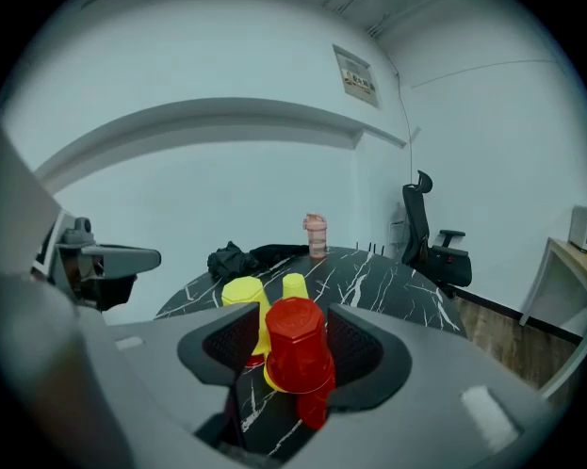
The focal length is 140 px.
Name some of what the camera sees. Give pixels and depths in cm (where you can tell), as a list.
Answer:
- pink bottle (315,234): 54.9 cm
- red cup (297,349)
- office chair (416,222): 85.4 cm
- black jacket (230,257): 47.2 cm

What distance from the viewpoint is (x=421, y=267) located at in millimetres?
826

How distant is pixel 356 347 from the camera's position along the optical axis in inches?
2.41

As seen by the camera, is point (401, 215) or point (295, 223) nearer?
point (295, 223)

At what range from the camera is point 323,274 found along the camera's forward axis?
1.454ft

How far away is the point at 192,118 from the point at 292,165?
0.62 m

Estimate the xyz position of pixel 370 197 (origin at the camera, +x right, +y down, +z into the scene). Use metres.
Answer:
(0.585, -0.282, 0.984)

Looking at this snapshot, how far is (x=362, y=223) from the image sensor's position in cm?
107.2

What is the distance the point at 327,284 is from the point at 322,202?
0.67 metres

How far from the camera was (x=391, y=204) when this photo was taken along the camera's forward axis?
111.9 cm

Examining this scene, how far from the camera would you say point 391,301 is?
0.909 feet

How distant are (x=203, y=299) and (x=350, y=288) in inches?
16.30

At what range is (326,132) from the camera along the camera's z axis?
2.811ft

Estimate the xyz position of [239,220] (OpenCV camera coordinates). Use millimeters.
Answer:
(-291, -74, 743)

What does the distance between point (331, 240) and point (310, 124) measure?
2.694 ft

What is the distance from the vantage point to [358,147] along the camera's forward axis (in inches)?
36.86

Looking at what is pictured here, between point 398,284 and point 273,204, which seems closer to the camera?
point 398,284

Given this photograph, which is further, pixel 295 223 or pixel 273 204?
pixel 295 223
